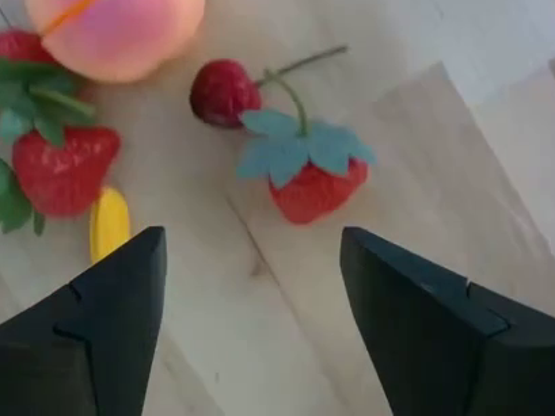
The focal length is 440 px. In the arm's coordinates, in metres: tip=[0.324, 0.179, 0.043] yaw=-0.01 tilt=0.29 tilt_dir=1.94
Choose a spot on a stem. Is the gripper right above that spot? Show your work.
Stem: pixel (272, 76)
Going straight down, the gripper lands at: (267, 207)
Offset right in the picture ≈ 0.002 m
Offset up in the picture ≈ 0.047 m
Picture right, in the arm's axes = (cos(yaw), sin(yaw)) = (cos(-0.01), sin(-0.01)) = (1.000, -0.010)
Picture up, in the arm's axes = (-sin(yaw), cos(yaw)) = (0.010, 1.000)
Move = offset right × picture right + offset up × picture up = 0.002 × (1.000, -0.010) + 0.047 × (0.010, 1.000) = (0.002, 0.047) m
New position = tip + move = (0.324, 0.179) + (0.002, 0.047) = (0.326, 0.226) m
Length of the move = √(0.002² + 0.047²) = 0.047 m
Lined up (within 0.02 m)? 0.047 ≥ 0.02, so no
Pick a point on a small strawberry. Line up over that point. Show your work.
Small strawberry: pixel (311, 157)
Going straight down, the gripper lands at: (267, 207)
Offset right in the picture ≈ 0.015 m
Offset up in the picture ≈ 0.019 m
Picture right, in the arm's axes = (cos(yaw), sin(yaw)) = (cos(-0.01), sin(-0.01)) = (1.000, -0.010)
Picture up, in the arm's axes = (-sin(yaw), cos(yaw)) = (0.010, 1.000)
Move = offset right × picture right + offset up × picture up = 0.015 × (1.000, -0.010) + 0.019 × (0.010, 1.000) = (0.015, 0.019) m
New position = tip + move = (0.324, 0.179) + (0.015, 0.019) = (0.339, 0.198) m
Length of the move = √(0.015² + 0.019²) = 0.024 m
Lined up already (within 0.02 m)? 0.024 ≥ 0.02, so no
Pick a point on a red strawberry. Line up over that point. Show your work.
Red strawberry: pixel (60, 172)
Going straight down, the gripper lands at: (267, 207)
Offset right in the picture ≈ -0.063 m
Offset up in the picture ≈ 0.015 m
Picture right, in the arm's axes = (cos(yaw), sin(yaw)) = (cos(-0.01), sin(-0.01)) = (1.000, -0.010)
Picture up, in the arm's axes = (-sin(yaw), cos(yaw)) = (0.010, 1.000)
Move = offset right × picture right + offset up × picture up = -0.063 × (1.000, -0.010) + 0.015 × (0.010, 1.000) = (-0.063, 0.016) m
New position = tip + move = (0.324, 0.179) + (-0.063, 0.016) = (0.261, 0.195) m
Length of the move = √((-0.063)² + 0.016²) = 0.065 m
Lined up already (within 0.02 m)? 0.065 ≥ 0.02, so no
